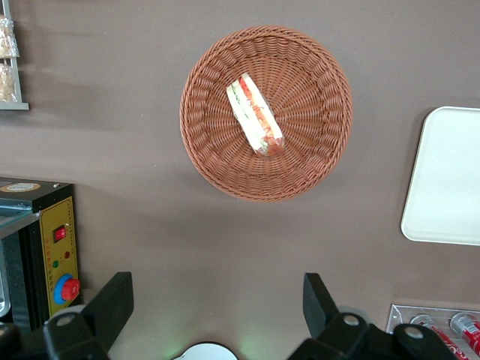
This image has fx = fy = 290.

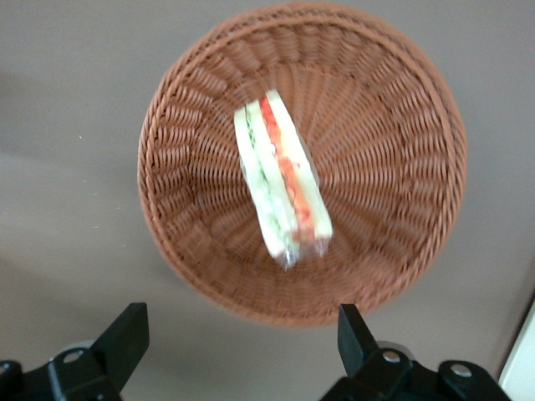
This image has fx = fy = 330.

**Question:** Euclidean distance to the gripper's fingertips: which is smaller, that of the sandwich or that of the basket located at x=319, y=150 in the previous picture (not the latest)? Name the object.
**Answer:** sandwich

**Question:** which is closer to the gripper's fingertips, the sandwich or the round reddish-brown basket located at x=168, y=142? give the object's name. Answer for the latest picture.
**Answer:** sandwich

